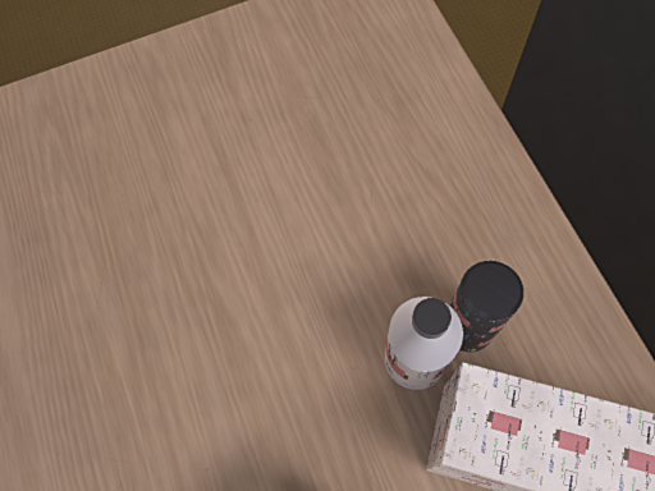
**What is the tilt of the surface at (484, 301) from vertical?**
around 90 deg

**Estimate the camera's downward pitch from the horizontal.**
around 68 deg

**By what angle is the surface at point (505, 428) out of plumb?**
around 90 deg

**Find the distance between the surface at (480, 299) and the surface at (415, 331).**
around 6 cm

